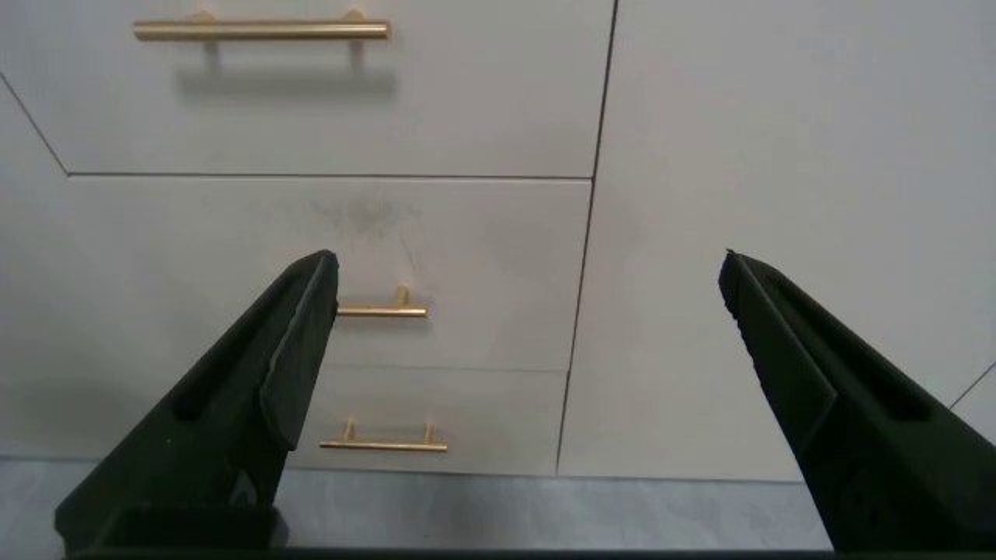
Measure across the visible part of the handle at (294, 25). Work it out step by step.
Real span: about 14.2 cm
Edge pixels: (133, 27), (389, 24)
Span in pixels = sqrt((389 - 133)^2 + (27 - 24)^2) = 256 px
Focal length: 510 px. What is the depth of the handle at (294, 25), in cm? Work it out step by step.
Depth = focal length * real span / span in pixels = 510 * 14.2 / 256 = 28.3 cm
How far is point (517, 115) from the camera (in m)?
0.32
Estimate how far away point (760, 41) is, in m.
0.28
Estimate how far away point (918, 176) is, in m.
0.34
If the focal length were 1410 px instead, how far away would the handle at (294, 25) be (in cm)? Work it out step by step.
Depth = focal length * real span / span in pixels = 1410 * 14.2 / 256 = 78.2 cm
